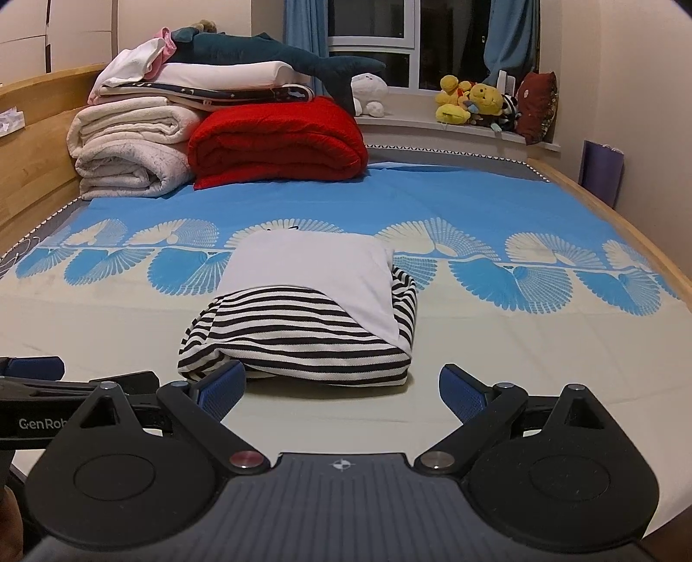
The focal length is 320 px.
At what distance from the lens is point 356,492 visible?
49 millimetres

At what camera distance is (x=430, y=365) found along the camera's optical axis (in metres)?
0.388

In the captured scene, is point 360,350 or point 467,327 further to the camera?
point 467,327

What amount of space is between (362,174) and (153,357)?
2.790 feet

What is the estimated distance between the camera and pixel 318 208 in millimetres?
800

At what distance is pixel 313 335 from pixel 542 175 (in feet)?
4.385

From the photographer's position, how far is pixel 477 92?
3.997 ft

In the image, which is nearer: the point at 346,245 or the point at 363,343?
the point at 363,343

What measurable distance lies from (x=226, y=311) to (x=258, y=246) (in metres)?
0.148

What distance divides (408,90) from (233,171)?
5.064 ft

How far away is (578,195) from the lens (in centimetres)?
93.0

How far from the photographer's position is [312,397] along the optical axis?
1.146 feet

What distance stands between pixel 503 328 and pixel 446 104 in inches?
49.19

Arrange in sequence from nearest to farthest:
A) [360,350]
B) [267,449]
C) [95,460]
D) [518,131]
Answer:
[95,460]
[267,449]
[360,350]
[518,131]

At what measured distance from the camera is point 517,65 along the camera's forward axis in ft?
4.478

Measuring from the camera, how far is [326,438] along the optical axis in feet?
1.007

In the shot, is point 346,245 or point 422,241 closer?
point 346,245

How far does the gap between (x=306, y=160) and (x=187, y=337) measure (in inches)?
28.30

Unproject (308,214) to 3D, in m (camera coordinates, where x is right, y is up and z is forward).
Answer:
(-0.091, 0.192, 0.768)

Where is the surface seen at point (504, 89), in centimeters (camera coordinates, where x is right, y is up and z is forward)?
(90.1, 115.7, 141.6)

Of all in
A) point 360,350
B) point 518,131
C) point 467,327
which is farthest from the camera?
point 518,131

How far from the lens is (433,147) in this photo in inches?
51.81

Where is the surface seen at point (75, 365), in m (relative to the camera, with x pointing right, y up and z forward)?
(-0.419, -0.112, 0.365)
